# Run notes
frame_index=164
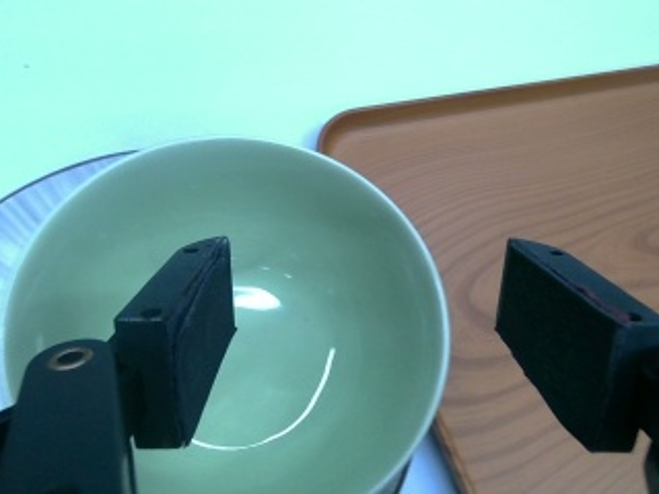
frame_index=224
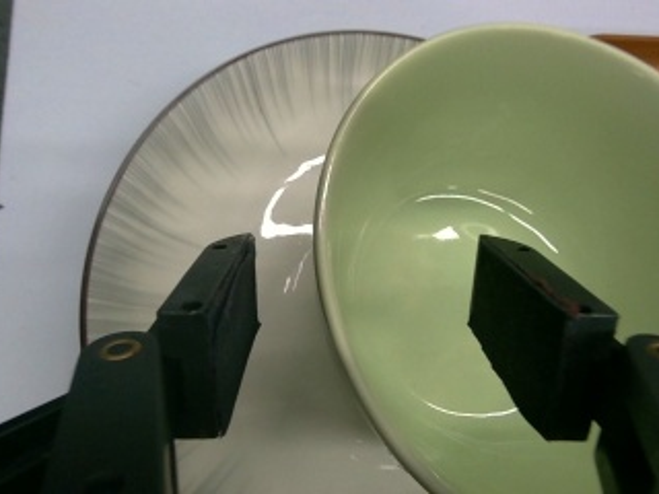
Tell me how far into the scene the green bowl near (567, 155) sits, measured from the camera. about 0.139 m
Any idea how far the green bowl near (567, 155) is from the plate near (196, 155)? about 0.116 m
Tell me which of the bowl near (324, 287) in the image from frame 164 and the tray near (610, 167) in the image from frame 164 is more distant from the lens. the tray
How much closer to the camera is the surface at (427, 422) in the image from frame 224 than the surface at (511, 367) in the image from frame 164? 0.073 m
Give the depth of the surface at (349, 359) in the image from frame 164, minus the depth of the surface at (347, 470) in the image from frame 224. 0.037 m
